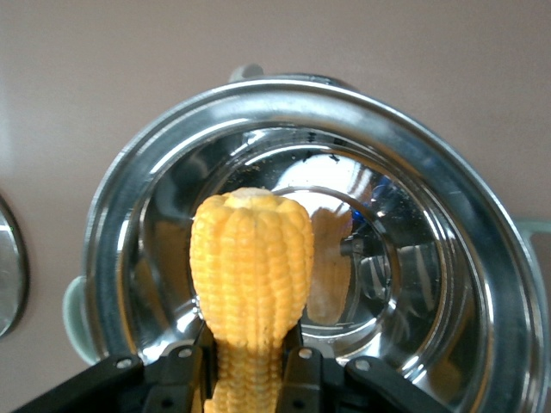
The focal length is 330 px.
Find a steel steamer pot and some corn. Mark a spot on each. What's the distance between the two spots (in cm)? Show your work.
Steel steamer pot: at (446, 305), depth: about 22.4 cm
Corn: at (251, 247), depth: about 11.2 cm
Difference in the image plane: about 13.4 cm
Depth difference = 22.4 - 11.2 = 11.2 cm
Straight-line distance = sqrt(difference in the image plane^2 + depth difference^2) = sqrt(13.4^2 + 11.2^2) = 17.5 cm
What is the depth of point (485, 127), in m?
0.24
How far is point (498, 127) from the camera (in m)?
0.23
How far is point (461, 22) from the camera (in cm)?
23.6
